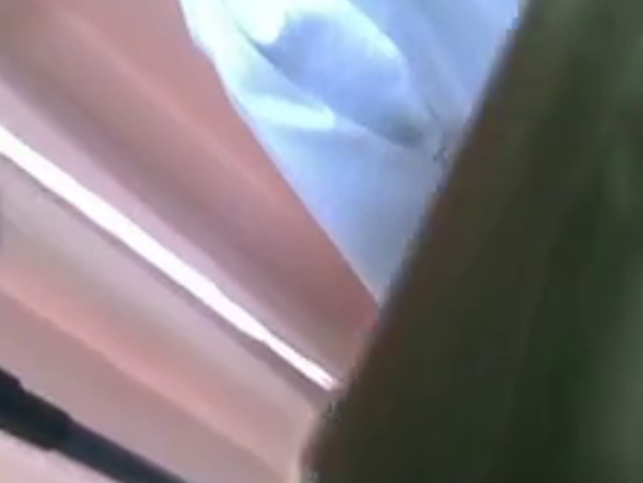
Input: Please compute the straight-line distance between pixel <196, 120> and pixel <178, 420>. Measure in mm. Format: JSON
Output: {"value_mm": 323}
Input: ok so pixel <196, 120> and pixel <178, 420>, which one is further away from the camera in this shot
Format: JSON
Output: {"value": "pixel <178, 420>"}
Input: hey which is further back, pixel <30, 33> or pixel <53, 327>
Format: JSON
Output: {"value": "pixel <53, 327>"}
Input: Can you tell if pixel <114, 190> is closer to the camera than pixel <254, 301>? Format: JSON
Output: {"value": true}
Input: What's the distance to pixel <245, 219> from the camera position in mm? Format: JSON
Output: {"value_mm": 865}
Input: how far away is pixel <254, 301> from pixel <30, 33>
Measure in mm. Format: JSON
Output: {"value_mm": 356}
